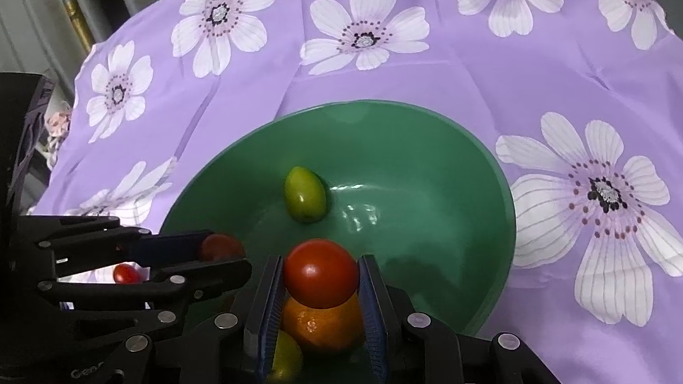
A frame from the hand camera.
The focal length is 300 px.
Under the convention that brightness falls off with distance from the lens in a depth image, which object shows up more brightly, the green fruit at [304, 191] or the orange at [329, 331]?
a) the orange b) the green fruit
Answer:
a
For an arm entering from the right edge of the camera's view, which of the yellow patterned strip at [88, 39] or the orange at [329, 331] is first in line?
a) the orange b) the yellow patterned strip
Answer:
a
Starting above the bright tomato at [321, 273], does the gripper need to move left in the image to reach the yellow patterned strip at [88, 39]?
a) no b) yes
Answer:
b
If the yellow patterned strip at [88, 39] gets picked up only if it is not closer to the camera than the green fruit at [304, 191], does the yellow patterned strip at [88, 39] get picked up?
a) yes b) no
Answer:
a
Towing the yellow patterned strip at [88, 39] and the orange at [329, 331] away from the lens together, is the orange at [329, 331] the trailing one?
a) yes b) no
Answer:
a
